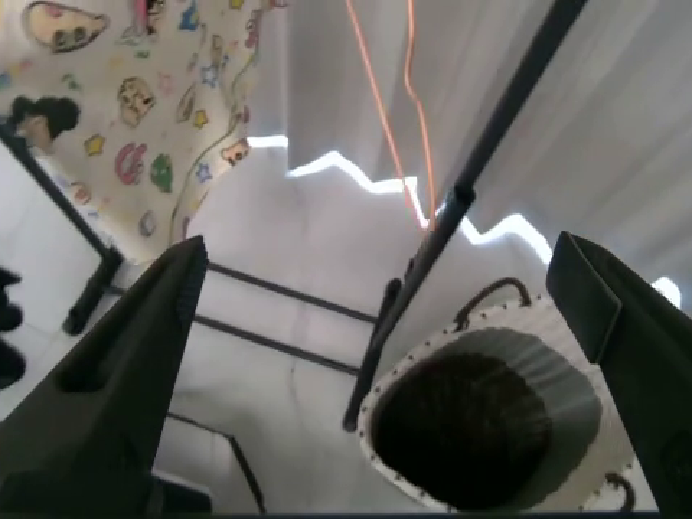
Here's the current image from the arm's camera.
camera-to-point (x=482, y=371) distance (meters)	1.13
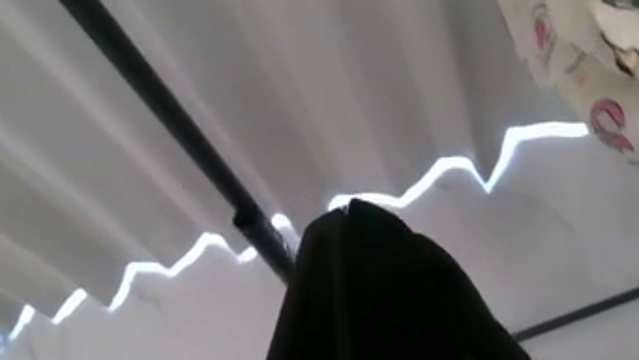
camera-to-point (x=383, y=68) distance (meters)	1.38
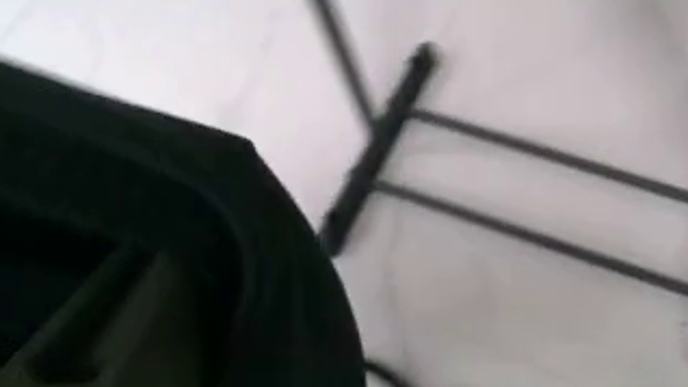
camera-to-point (x=375, y=76) distance (meters)	1.27
